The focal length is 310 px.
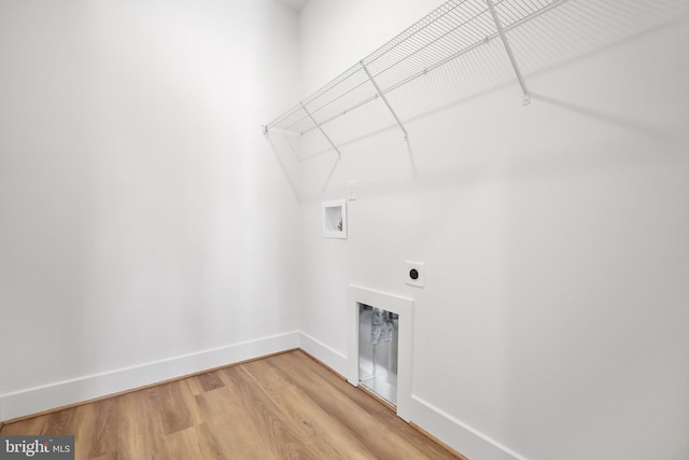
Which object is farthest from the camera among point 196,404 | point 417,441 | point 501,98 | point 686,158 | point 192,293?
point 192,293

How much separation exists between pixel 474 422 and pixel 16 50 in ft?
9.42

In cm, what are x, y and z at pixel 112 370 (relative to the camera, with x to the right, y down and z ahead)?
(-139, 84, 186)

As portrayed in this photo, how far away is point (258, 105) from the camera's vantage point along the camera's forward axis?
93.1 inches

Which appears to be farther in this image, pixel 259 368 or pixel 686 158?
pixel 259 368

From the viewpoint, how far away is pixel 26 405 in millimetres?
1636

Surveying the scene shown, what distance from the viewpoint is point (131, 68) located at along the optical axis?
189cm

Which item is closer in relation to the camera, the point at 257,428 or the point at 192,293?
the point at 257,428

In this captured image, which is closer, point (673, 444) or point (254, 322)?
point (673, 444)

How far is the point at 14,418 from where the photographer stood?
1609 mm

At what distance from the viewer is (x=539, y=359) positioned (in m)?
1.10

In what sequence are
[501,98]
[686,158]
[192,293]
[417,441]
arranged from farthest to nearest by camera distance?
[192,293]
[417,441]
[501,98]
[686,158]

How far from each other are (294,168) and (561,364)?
212 cm

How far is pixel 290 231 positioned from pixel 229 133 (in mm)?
856

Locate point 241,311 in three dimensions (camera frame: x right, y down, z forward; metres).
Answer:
(-0.77, 0.61, 2.31)

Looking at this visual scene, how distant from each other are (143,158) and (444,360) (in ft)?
6.79

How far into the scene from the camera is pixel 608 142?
0.94 metres

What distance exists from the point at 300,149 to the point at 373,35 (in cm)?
104

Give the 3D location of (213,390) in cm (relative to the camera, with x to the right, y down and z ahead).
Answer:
(-81, 99, 191)

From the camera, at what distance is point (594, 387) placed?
3.21ft

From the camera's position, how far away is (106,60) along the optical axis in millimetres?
1817

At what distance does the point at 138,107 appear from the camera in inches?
75.2

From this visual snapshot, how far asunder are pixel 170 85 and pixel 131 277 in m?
1.24
